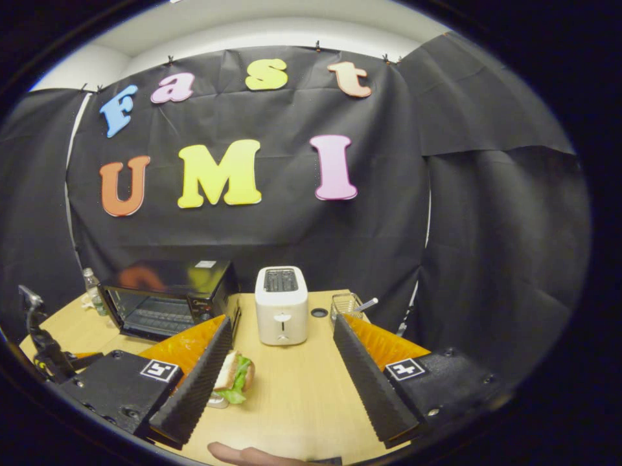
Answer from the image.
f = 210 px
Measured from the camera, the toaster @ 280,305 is forty-three centimetres away.
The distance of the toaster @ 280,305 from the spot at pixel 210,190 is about fifty-eight centimetres.
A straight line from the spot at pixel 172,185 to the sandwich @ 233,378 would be eighty-two centimetres long.
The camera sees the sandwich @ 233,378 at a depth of twenty-two centimetres.
